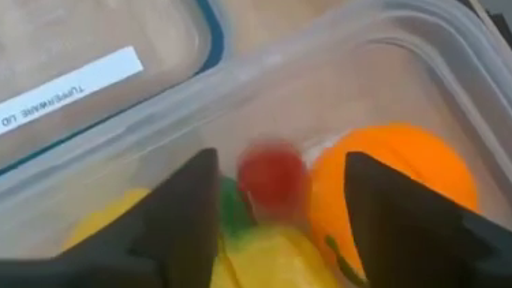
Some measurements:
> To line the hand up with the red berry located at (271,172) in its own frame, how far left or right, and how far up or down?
0.2 centimetres to the right, then 2.2 centimetres down.
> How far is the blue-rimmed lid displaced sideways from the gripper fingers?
11.1 centimetres to the left.
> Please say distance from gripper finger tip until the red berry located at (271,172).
Approx. 5.1 centimetres.
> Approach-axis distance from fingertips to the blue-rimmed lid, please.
Approx. 10.2 centimetres.
